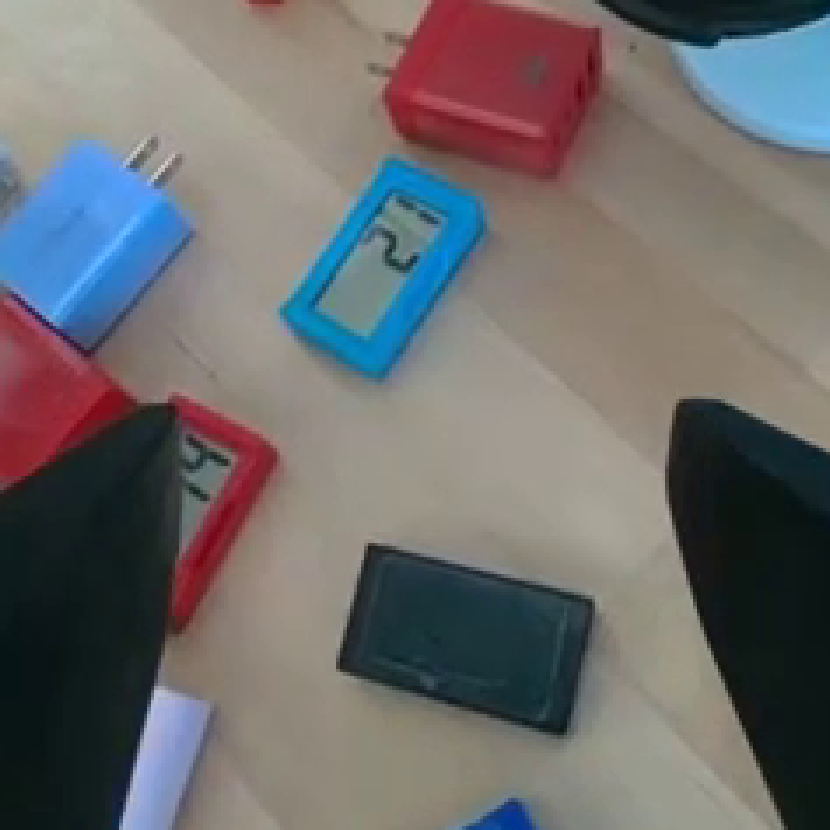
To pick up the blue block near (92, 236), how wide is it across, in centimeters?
5.5 centimeters
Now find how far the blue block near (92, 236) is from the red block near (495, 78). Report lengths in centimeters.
13.8 centimeters
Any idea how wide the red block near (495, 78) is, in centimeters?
6.1 centimeters
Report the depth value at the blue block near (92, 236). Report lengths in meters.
0.370 meters
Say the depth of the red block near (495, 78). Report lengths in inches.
13.9 inches
